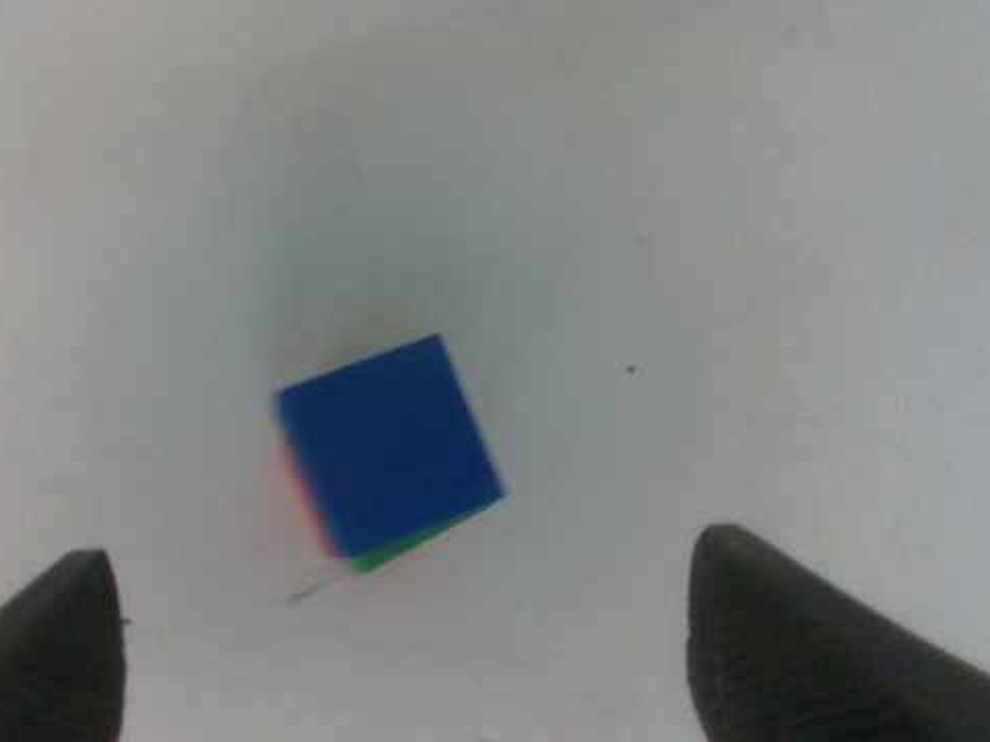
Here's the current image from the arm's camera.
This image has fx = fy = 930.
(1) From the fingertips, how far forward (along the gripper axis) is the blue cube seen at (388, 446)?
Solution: 0.127 metres or so.
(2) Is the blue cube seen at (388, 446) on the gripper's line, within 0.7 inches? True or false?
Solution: false
